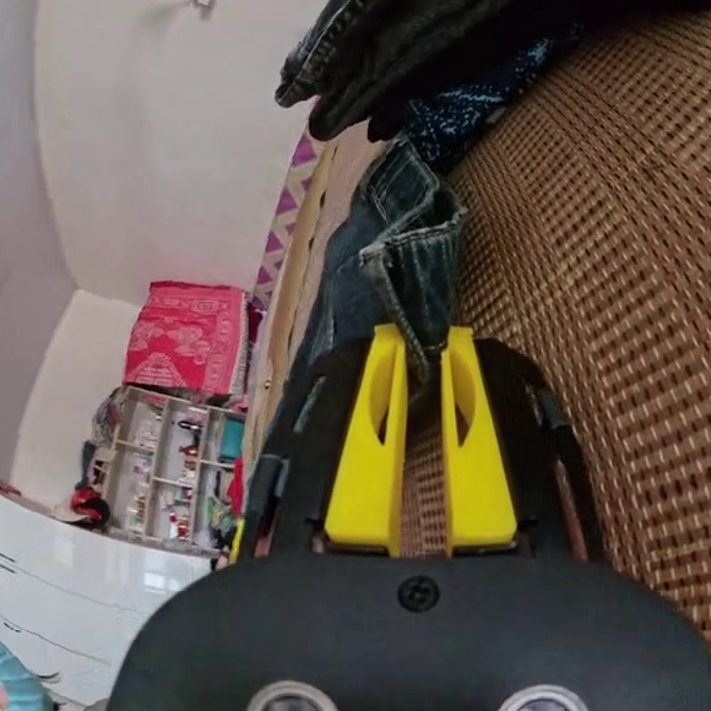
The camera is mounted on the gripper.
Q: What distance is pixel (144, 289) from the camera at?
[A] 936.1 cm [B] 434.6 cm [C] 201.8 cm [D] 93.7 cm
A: [B]
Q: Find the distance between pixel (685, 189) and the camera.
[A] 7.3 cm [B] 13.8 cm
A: [B]
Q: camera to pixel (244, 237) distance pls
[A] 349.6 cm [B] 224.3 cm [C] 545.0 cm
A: [A]
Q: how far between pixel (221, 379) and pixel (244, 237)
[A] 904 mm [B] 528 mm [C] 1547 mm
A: [C]
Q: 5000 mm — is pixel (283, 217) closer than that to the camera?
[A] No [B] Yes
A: [B]
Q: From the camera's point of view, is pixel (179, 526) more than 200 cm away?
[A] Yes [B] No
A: [A]
